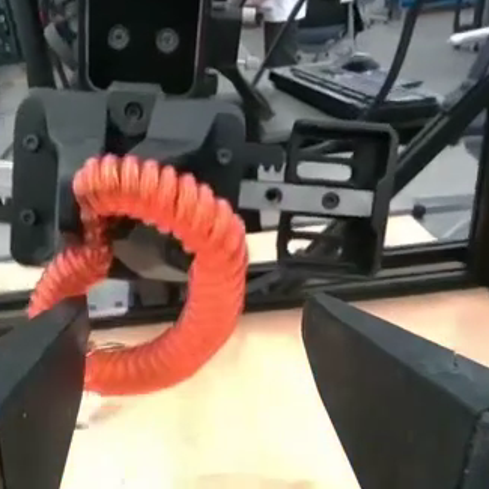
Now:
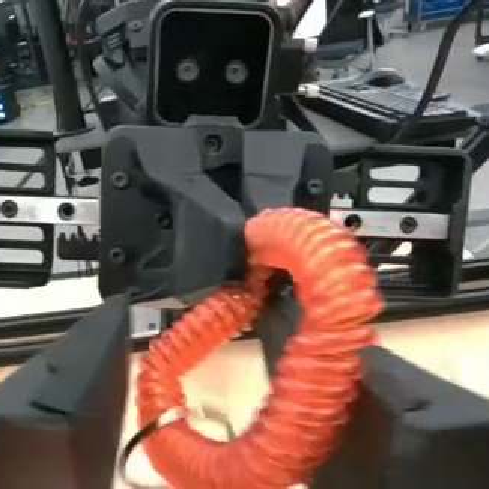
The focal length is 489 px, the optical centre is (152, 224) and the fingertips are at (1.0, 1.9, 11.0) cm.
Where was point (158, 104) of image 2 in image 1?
[90, 72]
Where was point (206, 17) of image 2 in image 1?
out of view
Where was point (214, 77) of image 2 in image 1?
[145, 46]
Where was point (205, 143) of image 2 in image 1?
[126, 111]
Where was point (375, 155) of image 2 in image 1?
[302, 129]
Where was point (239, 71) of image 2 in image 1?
[171, 40]
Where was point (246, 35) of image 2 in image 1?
[176, 3]
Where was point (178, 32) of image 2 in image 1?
out of view
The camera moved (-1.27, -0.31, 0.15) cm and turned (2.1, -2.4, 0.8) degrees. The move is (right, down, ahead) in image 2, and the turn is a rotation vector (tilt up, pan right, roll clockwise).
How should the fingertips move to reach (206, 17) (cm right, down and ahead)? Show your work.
Same point in image 1: out of view, so can't triangulate
Depth: about 17.8 cm
Right of the camera = (x - centre x) * depth / focal length = (206 - 152) * 17.8 / 489 = 2.0 cm
Down from the camera = (y - centre y) * depth / focal length = (17 - 224) * 17.8 / 489 = -7.5 cm
From the fingertips = (right, down, depth) - fingertips = (2.0, -7.5, 17.8) - (1.0, 1.9, 11.0) = (1.0, -9.4, 6.8) cm
Would the fingertips close on that exact spot? no
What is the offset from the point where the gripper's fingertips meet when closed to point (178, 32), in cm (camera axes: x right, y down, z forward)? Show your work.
Same point in image 1: out of view, so can't triangulate
Depth: about 18.0 cm
Right of the camera = (x - centre x) * depth / focal length = (178 - 152) * 18.0 / 489 = 1.0 cm
Down from the camera = (y - centre y) * depth / focal length = (32 - 224) * 18.0 / 489 = -7.1 cm
From the fingertips = (right, down, depth) - fingertips = (1.0, -7.1, 18.0) - (1.0, 1.9, 11.0) = (0.0, -9.0, 7.0) cm
Would the fingertips close on that exact spot? no
